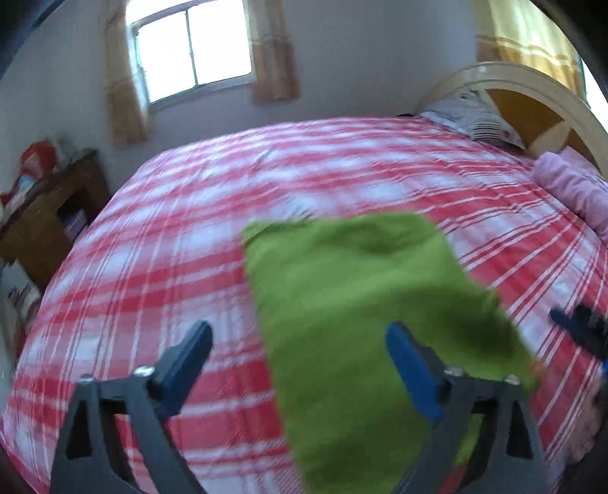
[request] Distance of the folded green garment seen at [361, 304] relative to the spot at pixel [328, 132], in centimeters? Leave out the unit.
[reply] 86.0
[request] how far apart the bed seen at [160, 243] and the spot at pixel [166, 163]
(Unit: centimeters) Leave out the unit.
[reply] 67.9
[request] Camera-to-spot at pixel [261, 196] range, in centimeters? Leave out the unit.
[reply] 41.7
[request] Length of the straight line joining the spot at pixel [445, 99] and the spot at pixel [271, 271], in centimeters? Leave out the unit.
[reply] 160.2
